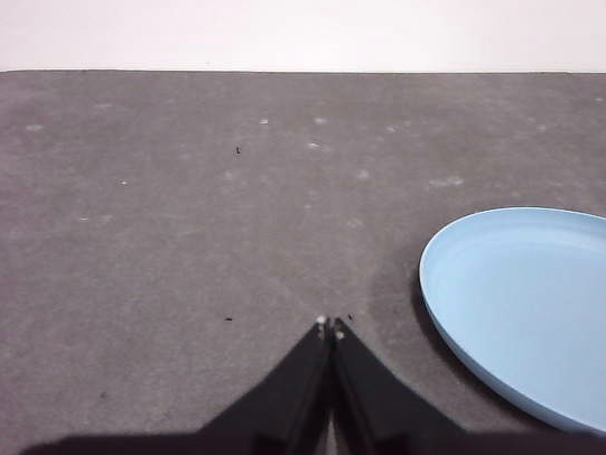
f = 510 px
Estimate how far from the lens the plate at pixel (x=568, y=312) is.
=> 12.2 inches
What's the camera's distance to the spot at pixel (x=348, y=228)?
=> 15.7 inches
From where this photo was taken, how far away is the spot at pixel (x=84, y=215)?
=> 15.8 inches
